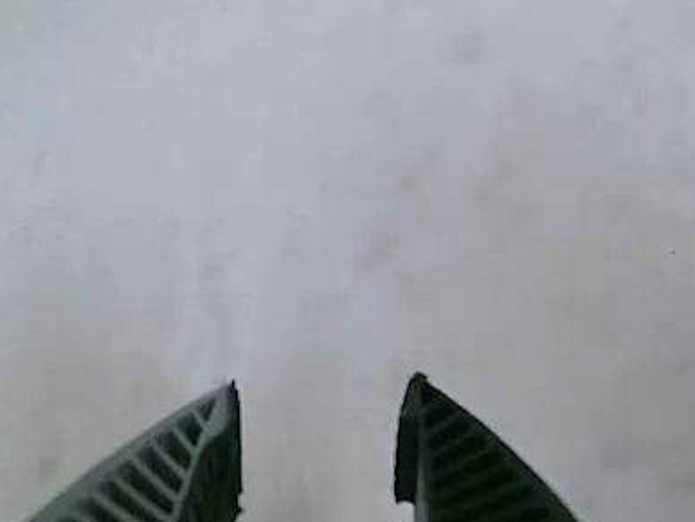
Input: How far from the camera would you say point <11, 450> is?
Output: 7.4 in.
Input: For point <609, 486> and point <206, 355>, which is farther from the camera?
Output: Point <206, 355>.
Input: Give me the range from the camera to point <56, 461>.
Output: 7.2 in.
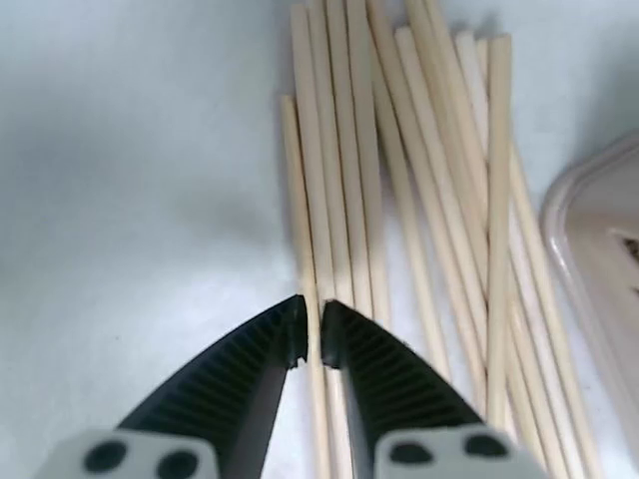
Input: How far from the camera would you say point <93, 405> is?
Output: 5.6 in.
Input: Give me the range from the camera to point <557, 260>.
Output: 6.0 in.
